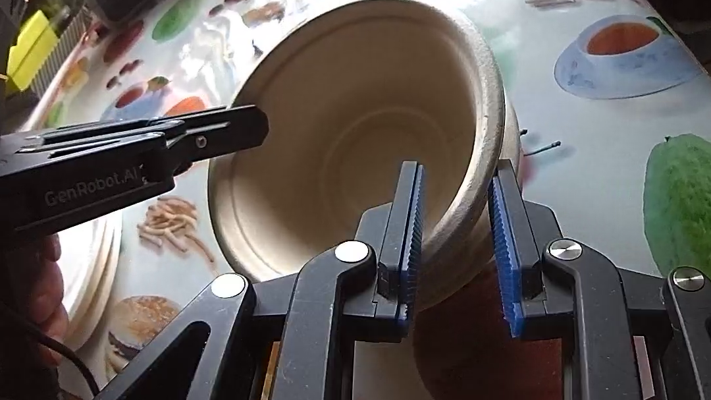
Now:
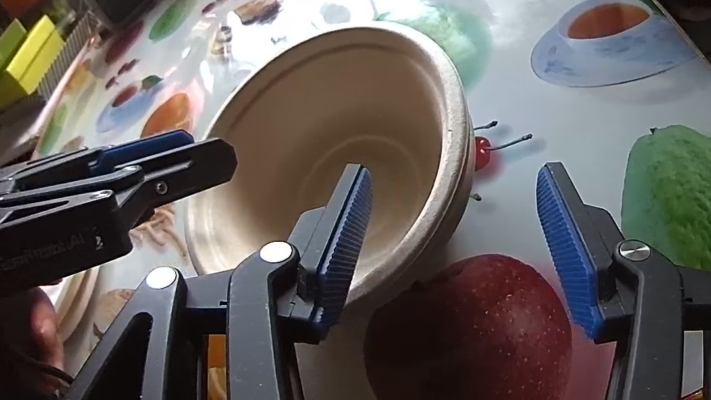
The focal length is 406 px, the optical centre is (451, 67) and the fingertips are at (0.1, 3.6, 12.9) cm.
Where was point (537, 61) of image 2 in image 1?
[560, 74]
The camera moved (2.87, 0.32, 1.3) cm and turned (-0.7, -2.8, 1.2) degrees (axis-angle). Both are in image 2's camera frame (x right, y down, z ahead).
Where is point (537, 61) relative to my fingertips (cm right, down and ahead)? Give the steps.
Match in image 1: (560, 74)
Lens distortion: small
With the camera's turn undone = (560, 74) rotated by (0.7, 2.8, -1.2) degrees = (582, 67)
Disparity in x = 582 - 537 = 45 px
Pixels from centre = 582 - 451 = 131 px
Depth = (focal length * move right - pixels from centre * move ahead) / disparity = (406 * 2.87 - 131 * 1.3) / 45 = (1165.22 - 170.3) / 45 = 994.92 / 45 = 22.1 cm
Right of the camera = (x - centre x) * depth / focal length = (537 - 451) * 22.1 / 406 = 4.7 cm
Down from the camera = (y - centre y) * depth / focal length = (61 - 67) * 22.1 / 406 = -0.3 cm
From the fingertips = (right, down, depth) - fingertips = (4.7, -0.3, 22.1) - (0.1, 3.6, 12.9) = (4.6, -3.9, 9.2) cm
Between the fingers? no
